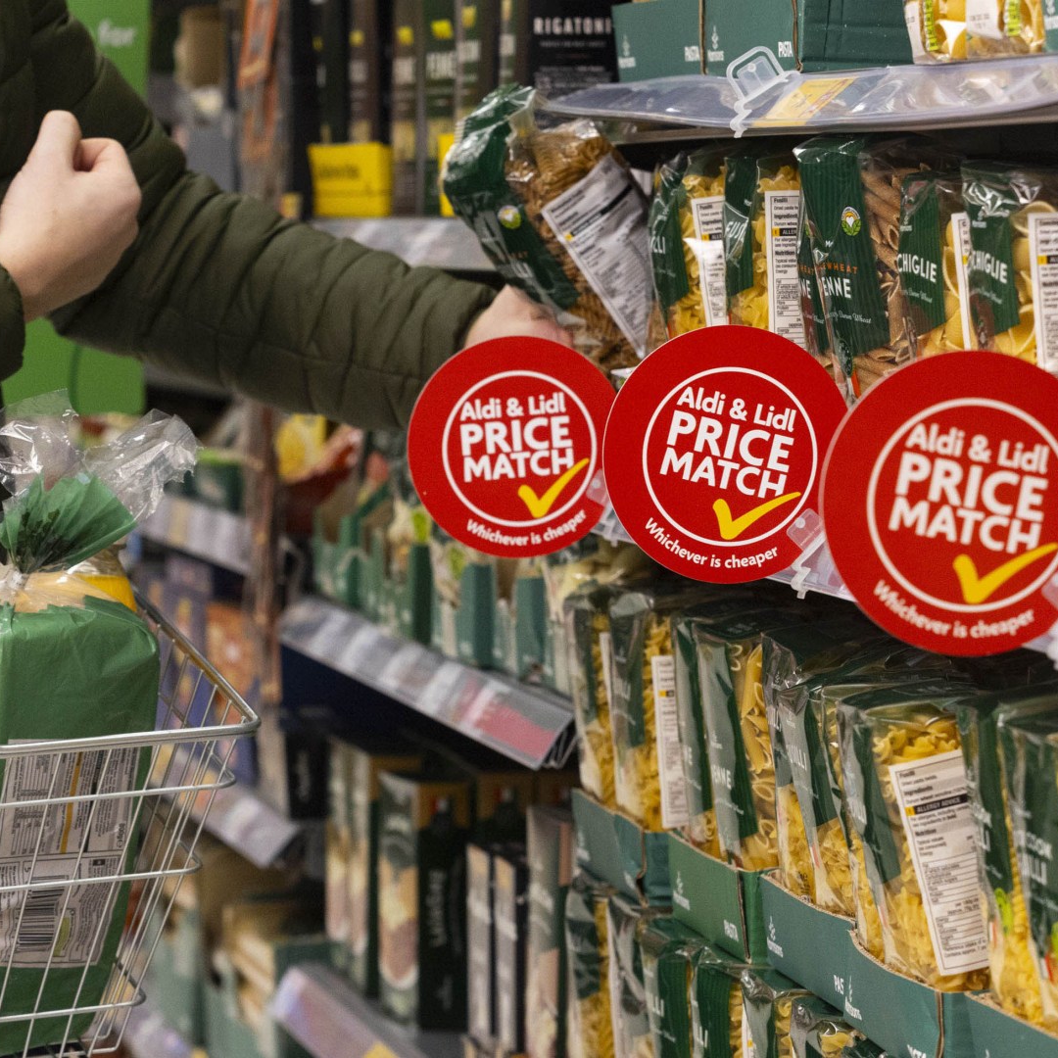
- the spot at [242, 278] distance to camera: 1.93 m
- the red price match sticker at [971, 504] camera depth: 1.27 m
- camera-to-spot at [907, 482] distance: 1.29 m
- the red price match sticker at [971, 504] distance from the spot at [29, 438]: 0.52 m
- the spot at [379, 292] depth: 1.87 m
